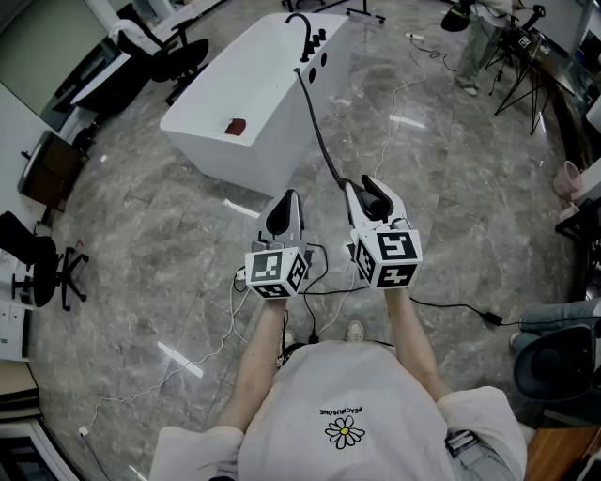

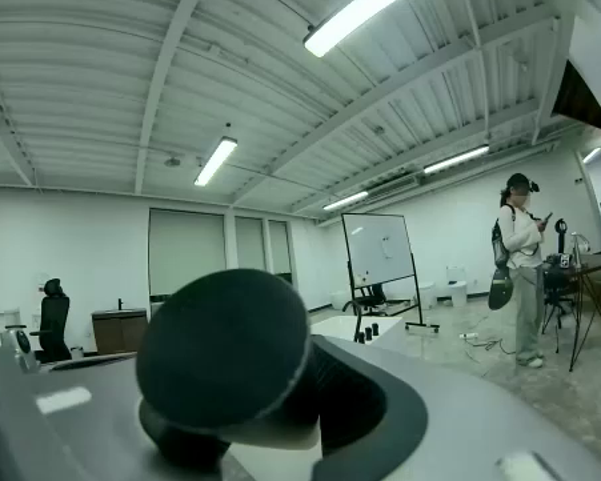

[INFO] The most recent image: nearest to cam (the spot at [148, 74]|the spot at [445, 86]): the spot at [148, 74]
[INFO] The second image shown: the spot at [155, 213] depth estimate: 3.32 m
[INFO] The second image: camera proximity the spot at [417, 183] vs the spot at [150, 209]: the spot at [150, 209]
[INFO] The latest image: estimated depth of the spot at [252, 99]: 1.85 m
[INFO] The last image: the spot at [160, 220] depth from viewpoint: 3.37 m
